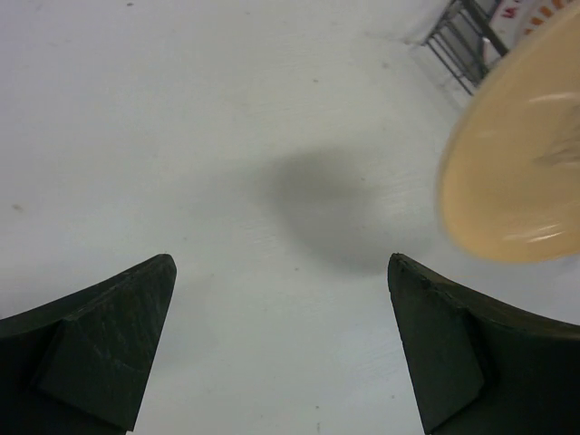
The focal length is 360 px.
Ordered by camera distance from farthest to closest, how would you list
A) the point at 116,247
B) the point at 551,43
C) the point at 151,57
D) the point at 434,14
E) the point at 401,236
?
the point at 434,14 > the point at 401,236 > the point at 151,57 > the point at 116,247 > the point at 551,43

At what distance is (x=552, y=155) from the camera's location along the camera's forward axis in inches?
8.77

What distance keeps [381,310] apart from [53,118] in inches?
15.78

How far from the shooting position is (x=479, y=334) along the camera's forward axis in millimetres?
77

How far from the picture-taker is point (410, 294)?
0.122m

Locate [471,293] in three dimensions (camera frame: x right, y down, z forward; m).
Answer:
(0.050, 0.020, 0.098)

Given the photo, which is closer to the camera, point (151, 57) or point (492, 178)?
point (492, 178)

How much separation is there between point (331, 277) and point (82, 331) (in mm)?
331

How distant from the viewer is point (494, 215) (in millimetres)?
240

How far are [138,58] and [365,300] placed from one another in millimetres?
362

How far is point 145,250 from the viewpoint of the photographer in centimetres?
35.5

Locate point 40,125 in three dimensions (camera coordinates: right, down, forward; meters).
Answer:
(-0.246, -0.094, 0.341)

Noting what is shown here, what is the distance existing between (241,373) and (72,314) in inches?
12.33

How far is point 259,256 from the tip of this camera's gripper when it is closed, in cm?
23.6

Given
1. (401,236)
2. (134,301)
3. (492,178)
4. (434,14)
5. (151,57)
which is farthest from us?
(434,14)

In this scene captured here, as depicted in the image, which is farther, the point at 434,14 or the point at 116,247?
the point at 434,14

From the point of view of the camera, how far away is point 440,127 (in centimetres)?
45.2

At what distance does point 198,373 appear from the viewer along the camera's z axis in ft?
1.170

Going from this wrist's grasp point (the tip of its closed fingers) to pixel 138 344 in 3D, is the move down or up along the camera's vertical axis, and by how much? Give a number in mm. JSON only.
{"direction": "down", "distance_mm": 24}

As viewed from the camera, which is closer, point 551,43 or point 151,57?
point 551,43

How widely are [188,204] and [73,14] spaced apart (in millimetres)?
224

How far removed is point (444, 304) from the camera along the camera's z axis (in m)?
0.094

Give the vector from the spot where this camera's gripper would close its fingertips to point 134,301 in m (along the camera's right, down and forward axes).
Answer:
(-0.044, 0.009, -0.037)

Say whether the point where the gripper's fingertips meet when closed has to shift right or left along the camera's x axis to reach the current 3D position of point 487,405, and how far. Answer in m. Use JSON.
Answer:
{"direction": "right", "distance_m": 0.048}

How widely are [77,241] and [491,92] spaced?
35.9 centimetres

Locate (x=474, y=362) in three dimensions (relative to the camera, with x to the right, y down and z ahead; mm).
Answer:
(41, 32, 79)

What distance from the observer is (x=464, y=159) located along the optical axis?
0.198m
